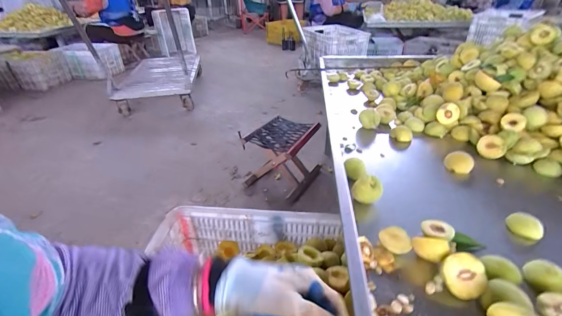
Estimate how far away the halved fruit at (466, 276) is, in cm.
42.3
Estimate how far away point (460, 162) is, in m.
0.684
